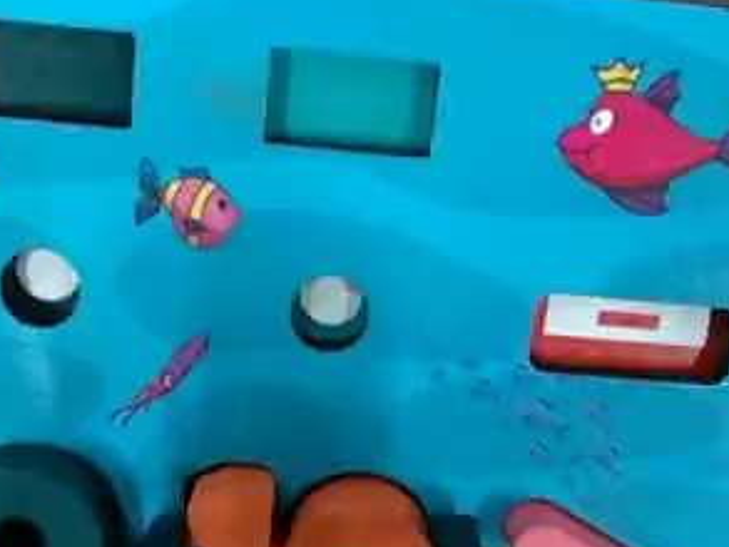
What's the 3D distance the flat toy board seen at (135,267) to the surface at (580,488)? (in cm) Format: JSON
Answer:
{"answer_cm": 8.3}
So how far away from us is the surface at (175,150) in this picture? (in cm) Format: JSON
Answer:
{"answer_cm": 14.7}
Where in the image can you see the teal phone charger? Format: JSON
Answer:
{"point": null}
